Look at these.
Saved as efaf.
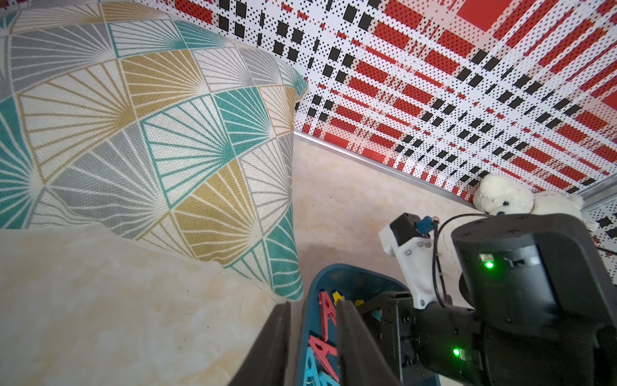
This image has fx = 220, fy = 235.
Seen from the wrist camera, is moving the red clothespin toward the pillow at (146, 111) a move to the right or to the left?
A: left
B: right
A

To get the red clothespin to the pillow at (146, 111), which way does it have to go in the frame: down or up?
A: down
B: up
B

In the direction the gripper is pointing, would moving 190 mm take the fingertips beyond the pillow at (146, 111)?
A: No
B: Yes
B

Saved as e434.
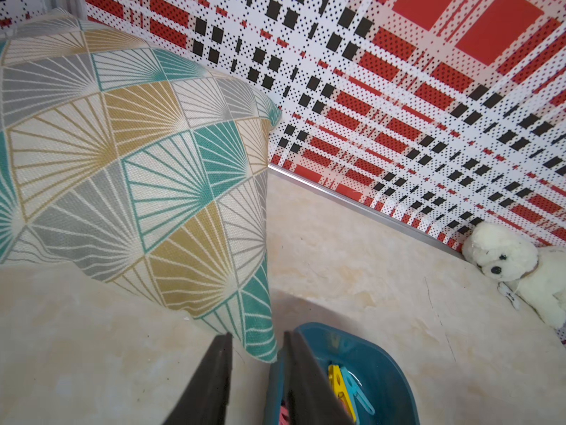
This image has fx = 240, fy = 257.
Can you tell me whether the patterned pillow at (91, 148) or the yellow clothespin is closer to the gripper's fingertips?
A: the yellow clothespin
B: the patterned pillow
B

